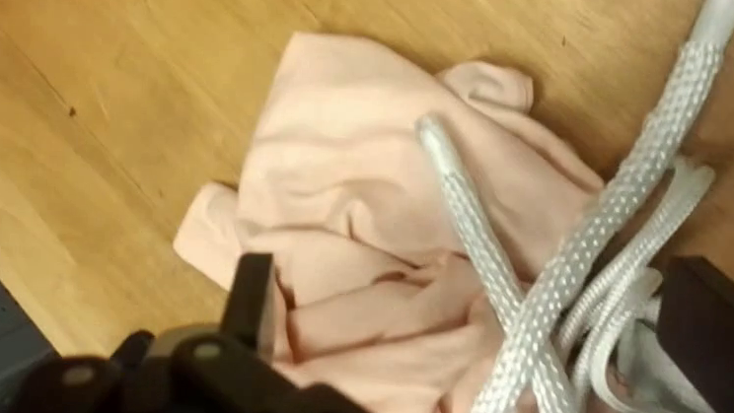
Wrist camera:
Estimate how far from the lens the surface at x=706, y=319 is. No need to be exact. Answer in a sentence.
Its depth is about 15 centimeters.
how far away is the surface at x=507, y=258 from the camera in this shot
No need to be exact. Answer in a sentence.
It's 29 centimeters away.
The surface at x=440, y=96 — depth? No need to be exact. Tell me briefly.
30 centimeters or so.
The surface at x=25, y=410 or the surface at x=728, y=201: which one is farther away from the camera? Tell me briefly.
Farther: the surface at x=728, y=201
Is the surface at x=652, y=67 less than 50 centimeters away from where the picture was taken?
yes
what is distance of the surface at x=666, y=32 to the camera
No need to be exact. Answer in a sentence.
It's about 29 centimeters away.
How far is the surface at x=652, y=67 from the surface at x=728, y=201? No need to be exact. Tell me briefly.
Approximately 6 centimeters.
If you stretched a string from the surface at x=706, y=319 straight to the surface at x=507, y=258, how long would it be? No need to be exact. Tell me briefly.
Roughly 14 centimeters in a straight line.
